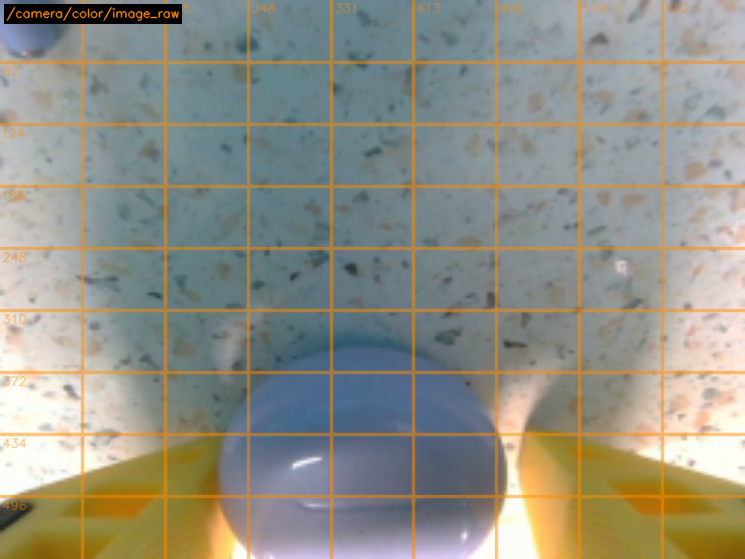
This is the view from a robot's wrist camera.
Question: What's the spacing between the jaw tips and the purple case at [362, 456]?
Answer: 0.027 metres

